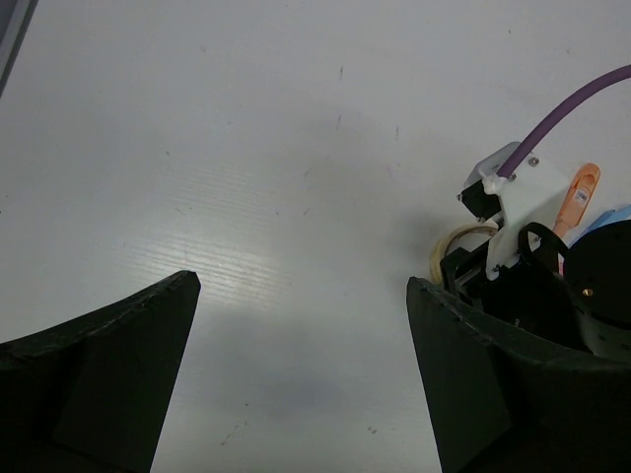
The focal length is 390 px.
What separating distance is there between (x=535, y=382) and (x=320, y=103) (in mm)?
374

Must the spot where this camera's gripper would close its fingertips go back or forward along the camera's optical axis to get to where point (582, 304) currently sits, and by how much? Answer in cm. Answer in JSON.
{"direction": "forward", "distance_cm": 1.9}

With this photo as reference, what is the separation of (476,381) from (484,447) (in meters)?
0.013

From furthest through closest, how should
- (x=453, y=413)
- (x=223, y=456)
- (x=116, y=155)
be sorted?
(x=116, y=155)
(x=223, y=456)
(x=453, y=413)

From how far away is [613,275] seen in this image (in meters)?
0.166

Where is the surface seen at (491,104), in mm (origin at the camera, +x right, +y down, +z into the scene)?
(200, -154, 437)

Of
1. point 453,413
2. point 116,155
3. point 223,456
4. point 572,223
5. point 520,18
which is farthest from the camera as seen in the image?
point 520,18

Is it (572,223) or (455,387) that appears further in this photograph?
(572,223)

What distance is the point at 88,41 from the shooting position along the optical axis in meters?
0.363

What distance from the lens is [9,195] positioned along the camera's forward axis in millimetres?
330

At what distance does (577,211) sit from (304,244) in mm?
310

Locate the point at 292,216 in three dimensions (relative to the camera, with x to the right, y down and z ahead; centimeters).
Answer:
(-2.2, -2.3, 37.3)

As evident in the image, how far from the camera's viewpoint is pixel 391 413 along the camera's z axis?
362 millimetres

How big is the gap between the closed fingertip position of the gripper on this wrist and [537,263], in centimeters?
19.1

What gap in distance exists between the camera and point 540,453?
66mm

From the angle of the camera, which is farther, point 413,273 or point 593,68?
point 593,68

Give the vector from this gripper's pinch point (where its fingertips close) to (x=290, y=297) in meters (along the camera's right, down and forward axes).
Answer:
(-0.017, 0.036, 0.212)

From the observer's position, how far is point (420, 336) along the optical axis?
13.1cm

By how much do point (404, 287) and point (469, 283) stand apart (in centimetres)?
11.5

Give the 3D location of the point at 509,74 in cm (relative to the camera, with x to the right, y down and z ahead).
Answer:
(22.7, -19.4, 44.9)

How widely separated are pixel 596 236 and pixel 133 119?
0.369 metres

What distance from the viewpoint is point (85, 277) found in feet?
1.085

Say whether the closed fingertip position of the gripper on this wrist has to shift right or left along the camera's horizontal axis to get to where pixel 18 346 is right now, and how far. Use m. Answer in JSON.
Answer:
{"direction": "left", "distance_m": 0.054}

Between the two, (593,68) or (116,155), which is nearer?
(116,155)

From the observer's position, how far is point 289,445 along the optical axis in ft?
1.118

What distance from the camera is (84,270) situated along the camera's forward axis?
0.332 metres

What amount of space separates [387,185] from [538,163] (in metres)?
0.174
